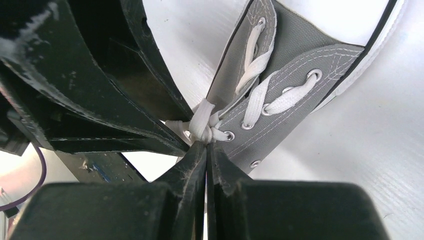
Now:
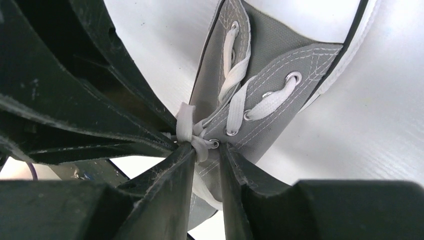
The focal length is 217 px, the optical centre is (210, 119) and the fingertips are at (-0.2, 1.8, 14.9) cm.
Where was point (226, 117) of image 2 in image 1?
[244, 109]
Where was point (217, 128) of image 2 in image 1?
[234, 120]
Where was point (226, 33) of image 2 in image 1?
[251, 29]
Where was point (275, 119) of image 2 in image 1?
[292, 114]
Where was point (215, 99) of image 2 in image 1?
[232, 92]
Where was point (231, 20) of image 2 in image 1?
[258, 16]
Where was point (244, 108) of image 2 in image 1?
[263, 102]
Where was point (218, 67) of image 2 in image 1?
[240, 61]
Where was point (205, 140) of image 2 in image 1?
[220, 132]
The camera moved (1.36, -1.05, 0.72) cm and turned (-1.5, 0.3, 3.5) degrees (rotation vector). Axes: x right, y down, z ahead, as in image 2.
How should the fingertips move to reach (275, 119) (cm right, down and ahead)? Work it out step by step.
Same point in image 1: (292, 114)
Lens distortion: small
Without the rotation = (292, 114) rotated by (1.5, -0.3, -3.5) degrees = (290, 103)
Disparity in y = 103 − 119 = -16 px
Pixels from centre = 103 − 119 = -16 px
Depth = (focal length × move down − pixels from centre × move ahead) / disparity = (217 × (-1.05) − (-16) × 0.72) / (-16) = (-227.85 − (-11.52)) / (-16) = -216.33 / (-16) = 13.5 cm
Right of the camera = (x − centre x) × depth / focal length = (275 − 210) × 13.5 / 217 = 4.0 cm
Down from the camera = (y − centre y) × depth / focal length = (119 − 119) × 13.5 / 217 = 0.0 cm
From the fingertips = (right, down, depth) − fingertips = (4.0, 0.0, 13.5) − (-0.2, 1.8, 14.9) = (4.2, -1.8, -1.4) cm
Would the fingertips close on that exact spot? no
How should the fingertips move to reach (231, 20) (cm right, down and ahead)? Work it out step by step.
Same point in image 1: (258, 16)
Lens distortion: small
Without the rotation = (258, 16) rotated by (1.5, -0.3, -3.5) degrees = (251, 6)
Disparity in x = 251 − 231 = 20 px
Pixels from centre = 251 − 210 = 41 px
Depth = (focal length × move right − pixels from centre × move ahead) / disparity = (217 × 1.36 − 41 × 0.72) / 20 = (295.12 − 29.52) / 20 = 265.6 / 20 = 13.3 cm
Right of the camera = (x − centre x) × depth / focal length = (231 − 210) × 13.3 / 217 = 1.3 cm
Down from the camera = (y − centre y) × depth / focal length = (20 − 119) × 13.3 / 217 = -6.1 cm
From the fingertips = (right, down, depth) − fingertips = (1.3, -6.1, 13.3) − (-0.2, 1.8, 14.9) = (1.5, -7.9, -1.6) cm
Would the fingertips close on that exact spot? no
